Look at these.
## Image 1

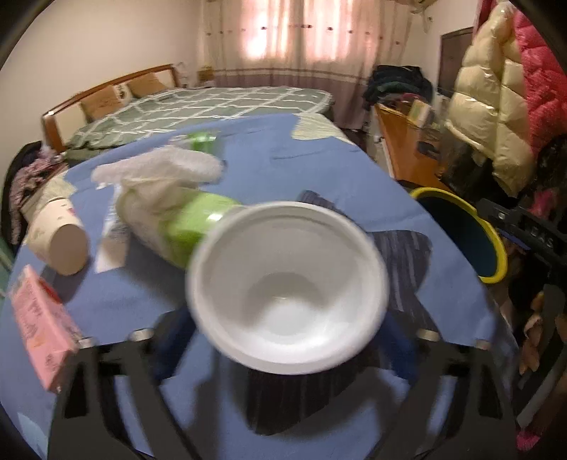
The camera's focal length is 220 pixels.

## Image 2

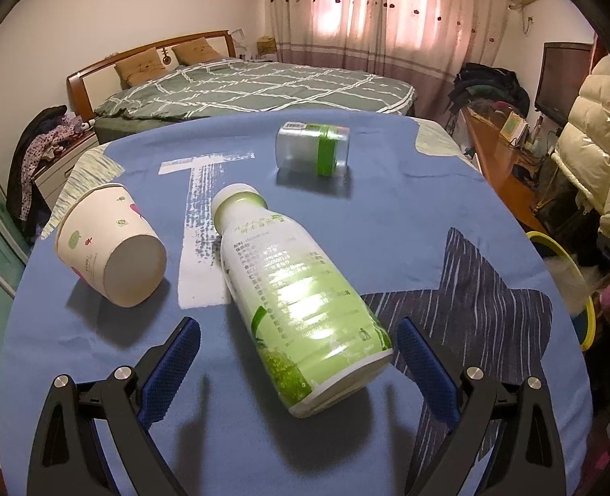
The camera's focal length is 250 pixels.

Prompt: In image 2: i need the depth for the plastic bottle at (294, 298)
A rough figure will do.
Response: about 10 centimetres

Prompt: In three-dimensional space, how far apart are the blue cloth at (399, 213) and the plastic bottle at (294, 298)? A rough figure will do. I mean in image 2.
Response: about 16 centimetres

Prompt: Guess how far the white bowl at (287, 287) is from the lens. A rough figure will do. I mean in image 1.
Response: about 12 centimetres

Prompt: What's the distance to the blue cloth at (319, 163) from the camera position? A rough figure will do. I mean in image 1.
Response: about 29 centimetres

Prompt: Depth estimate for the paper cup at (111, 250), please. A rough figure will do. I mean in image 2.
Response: about 11 centimetres

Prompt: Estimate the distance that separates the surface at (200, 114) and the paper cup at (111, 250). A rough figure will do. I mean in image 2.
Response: about 103 centimetres

